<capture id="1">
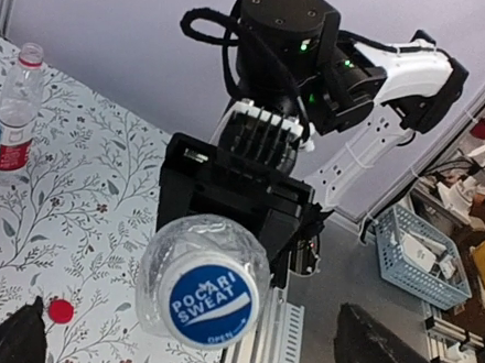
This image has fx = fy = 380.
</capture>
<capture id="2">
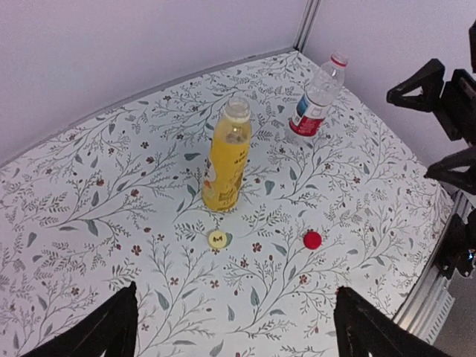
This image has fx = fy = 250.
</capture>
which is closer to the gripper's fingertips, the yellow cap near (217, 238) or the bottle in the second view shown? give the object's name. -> the bottle
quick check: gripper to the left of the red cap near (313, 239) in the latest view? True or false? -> true
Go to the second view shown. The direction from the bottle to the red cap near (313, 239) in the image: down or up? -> down
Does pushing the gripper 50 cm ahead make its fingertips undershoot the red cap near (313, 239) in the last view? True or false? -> false
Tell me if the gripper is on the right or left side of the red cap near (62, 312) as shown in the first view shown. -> right
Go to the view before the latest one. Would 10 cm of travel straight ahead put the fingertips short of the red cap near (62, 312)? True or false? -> true
